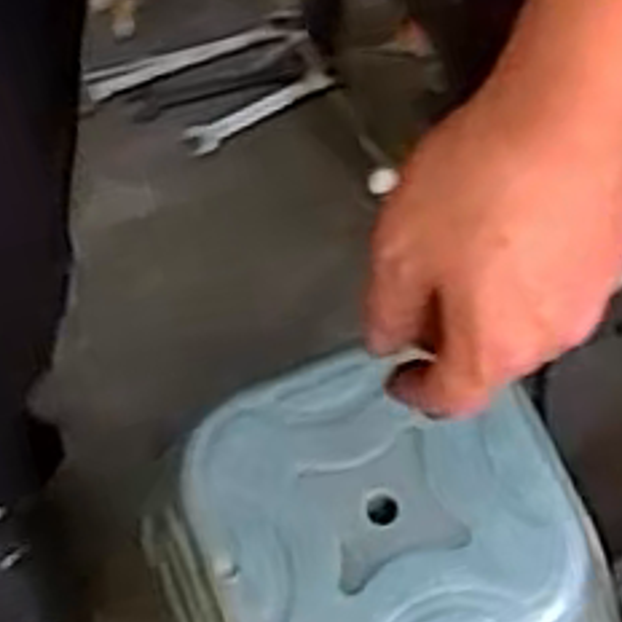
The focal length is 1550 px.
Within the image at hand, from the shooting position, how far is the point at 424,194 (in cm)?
48.3

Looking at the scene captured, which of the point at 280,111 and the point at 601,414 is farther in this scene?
the point at 280,111

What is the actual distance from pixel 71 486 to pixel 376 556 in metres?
0.316

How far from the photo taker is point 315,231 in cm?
126.8

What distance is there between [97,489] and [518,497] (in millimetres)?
355

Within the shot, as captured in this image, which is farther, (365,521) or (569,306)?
(365,521)

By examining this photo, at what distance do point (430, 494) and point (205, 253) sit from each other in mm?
395

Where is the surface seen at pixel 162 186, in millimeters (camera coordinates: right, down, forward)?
(-123, -103, 1294)

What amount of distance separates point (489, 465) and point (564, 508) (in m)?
0.052

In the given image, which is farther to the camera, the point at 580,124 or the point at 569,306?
the point at 569,306

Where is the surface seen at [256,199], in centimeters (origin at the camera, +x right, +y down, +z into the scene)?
(-4.5, -9.2, 128.6)

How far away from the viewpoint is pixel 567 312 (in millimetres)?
497

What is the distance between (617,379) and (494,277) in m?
0.749

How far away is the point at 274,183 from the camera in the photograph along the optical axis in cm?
129.3

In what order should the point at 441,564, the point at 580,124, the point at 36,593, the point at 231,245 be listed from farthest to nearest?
1. the point at 231,245
2. the point at 36,593
3. the point at 441,564
4. the point at 580,124

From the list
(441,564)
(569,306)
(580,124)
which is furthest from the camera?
(441,564)

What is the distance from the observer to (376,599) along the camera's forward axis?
904 mm

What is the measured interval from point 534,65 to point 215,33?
3.187ft

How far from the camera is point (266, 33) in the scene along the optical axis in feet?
4.545

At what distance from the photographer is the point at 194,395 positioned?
119.6 cm

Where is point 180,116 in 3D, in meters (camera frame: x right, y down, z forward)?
(-0.111, -0.167, 1.338)

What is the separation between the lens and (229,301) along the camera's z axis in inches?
48.79

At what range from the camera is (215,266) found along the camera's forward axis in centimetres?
125.5
